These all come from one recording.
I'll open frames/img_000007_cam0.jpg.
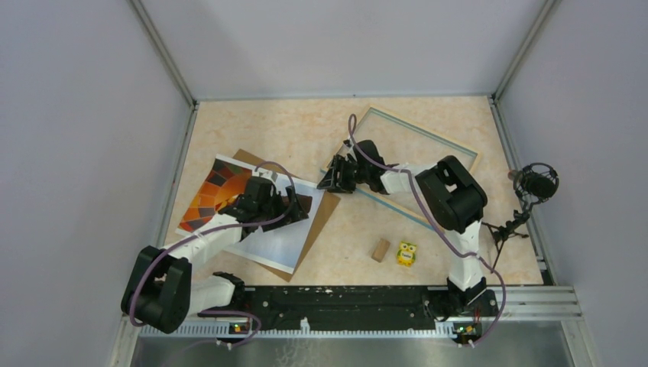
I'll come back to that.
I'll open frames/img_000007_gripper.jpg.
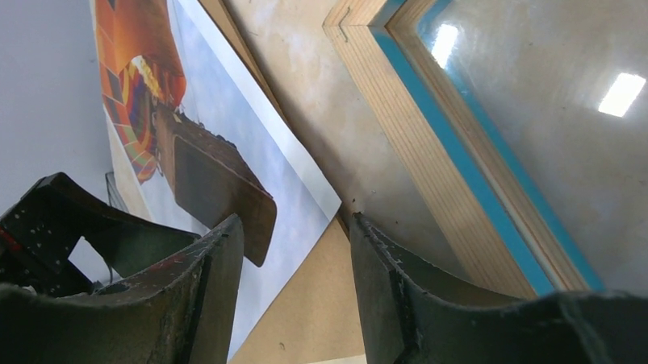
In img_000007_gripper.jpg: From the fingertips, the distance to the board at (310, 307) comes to 2.4 inches.
